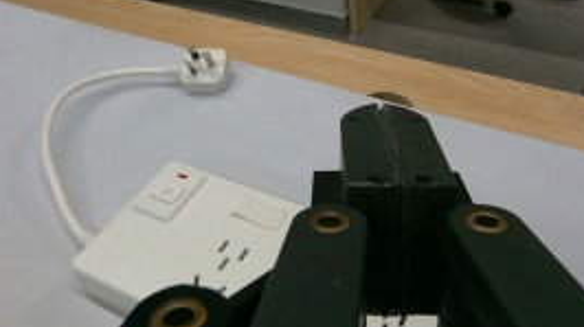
Would the strip sit on the right once the photo is rotated through 180 degrees? Yes.
If the gripper always grabs whichever remaining object is closest to the camera, would it grab the strip later than the plug? No.
Which would a lidar pulse from the camera bounce back from sooner: the strip or the plug? The strip.
